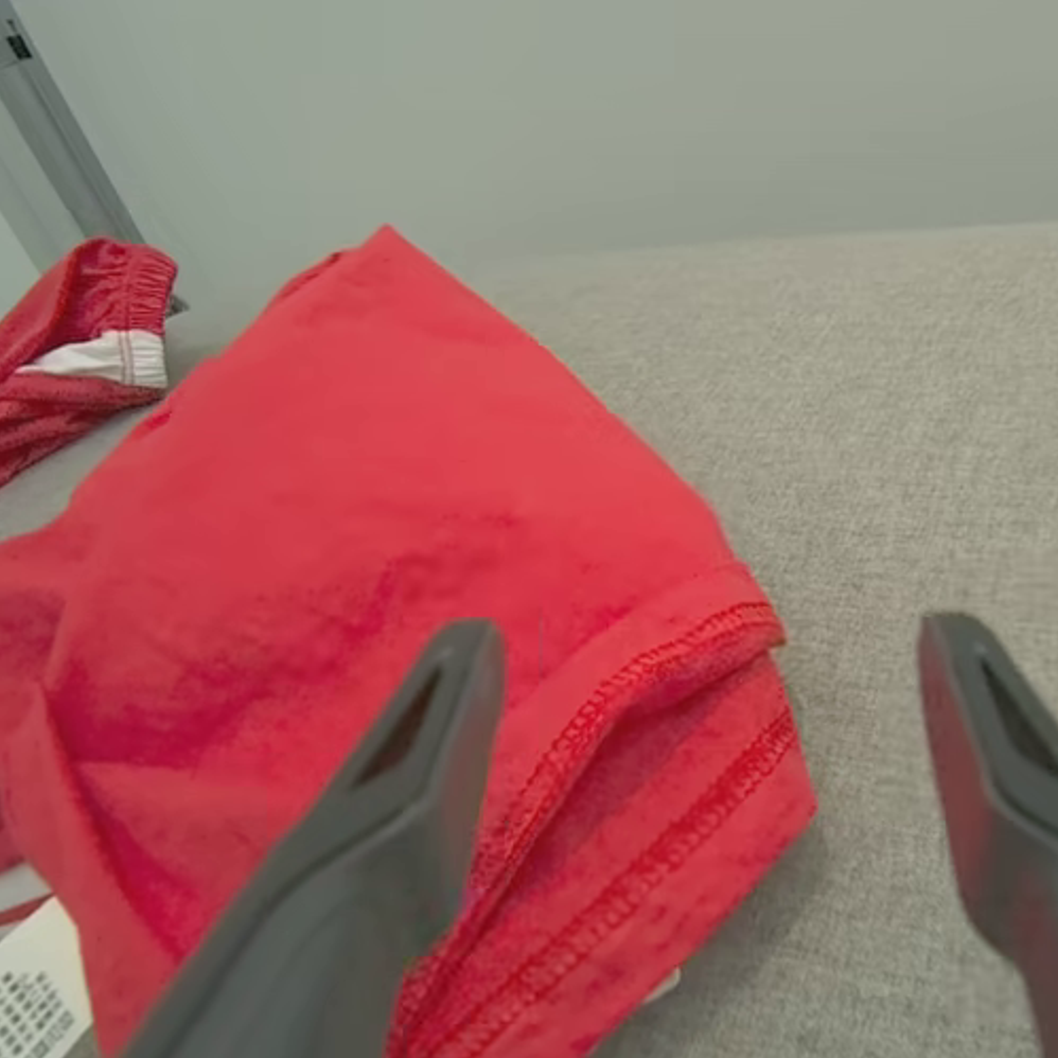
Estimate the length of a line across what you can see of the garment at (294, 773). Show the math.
True size ≈ 14.9 cm
Opposite edges: (90, 978), (632, 435)
Size in the image = √((632 − 90)² + (978 − 435)²) = 767 px
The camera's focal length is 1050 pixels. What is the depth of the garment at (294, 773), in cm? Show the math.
Depth = focal length × true size / size in the image = 1050 × 14.9 / 767 = 20.4 cm
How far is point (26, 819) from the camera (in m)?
0.197
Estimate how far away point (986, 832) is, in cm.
8.5
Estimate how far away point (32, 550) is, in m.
0.240
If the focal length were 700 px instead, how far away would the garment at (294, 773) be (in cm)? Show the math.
Depth = focal length × true size / size in the image = 700 × 14.9 / 767 = 13.6 cm
